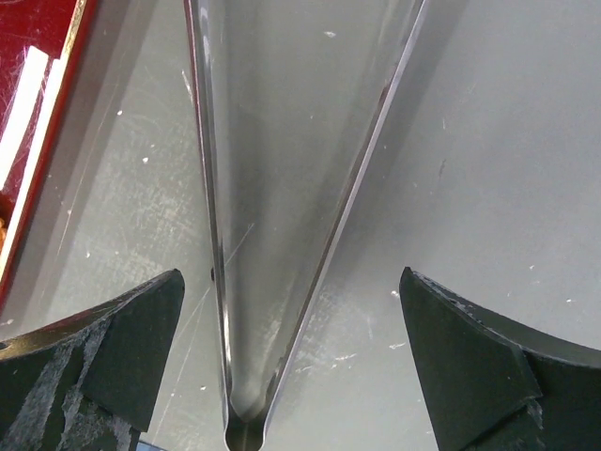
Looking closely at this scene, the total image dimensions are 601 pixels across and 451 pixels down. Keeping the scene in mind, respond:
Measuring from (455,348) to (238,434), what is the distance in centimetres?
14.7

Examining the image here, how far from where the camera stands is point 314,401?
195 mm

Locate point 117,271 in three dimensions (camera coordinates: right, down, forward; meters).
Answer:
(-0.085, 0.020, 0.170)

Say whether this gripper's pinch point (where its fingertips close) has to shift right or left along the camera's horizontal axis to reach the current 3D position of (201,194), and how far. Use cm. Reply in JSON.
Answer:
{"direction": "left", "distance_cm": 4.0}

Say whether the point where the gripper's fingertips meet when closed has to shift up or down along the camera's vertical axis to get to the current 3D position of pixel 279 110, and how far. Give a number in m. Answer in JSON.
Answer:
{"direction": "up", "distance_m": 0.070}

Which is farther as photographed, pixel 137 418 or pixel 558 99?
pixel 558 99

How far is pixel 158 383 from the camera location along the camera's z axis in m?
0.124

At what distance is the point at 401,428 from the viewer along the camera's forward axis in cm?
20.2

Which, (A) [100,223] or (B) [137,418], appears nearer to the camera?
(B) [137,418]

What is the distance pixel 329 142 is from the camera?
159 mm

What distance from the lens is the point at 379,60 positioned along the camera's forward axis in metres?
0.150

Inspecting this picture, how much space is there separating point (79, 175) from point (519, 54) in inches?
7.63

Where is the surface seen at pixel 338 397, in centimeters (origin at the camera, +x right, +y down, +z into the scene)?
(2.0, 9.0, 19.5)

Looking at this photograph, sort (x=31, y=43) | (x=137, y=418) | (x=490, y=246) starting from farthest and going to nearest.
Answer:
(x=490, y=246) → (x=31, y=43) → (x=137, y=418)

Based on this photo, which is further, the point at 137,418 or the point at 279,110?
the point at 279,110

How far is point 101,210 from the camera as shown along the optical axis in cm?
16.2

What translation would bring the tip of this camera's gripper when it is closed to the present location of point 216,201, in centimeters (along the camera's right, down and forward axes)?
(-3.4, -3.2, 1.4)

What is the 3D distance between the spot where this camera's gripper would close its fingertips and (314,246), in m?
0.027

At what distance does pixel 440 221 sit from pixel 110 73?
15.6 cm

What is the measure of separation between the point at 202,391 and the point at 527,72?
0.700 feet

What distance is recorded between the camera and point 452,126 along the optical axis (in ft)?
0.521

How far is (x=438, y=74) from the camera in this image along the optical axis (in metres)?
0.153

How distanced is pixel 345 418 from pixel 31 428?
0.166 meters

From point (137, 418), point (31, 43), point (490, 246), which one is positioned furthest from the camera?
point (490, 246)

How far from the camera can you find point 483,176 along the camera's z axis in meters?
0.166

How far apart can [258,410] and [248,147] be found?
137mm

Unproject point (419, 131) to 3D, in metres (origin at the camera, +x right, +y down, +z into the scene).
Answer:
(0.051, -0.042, 0.159)
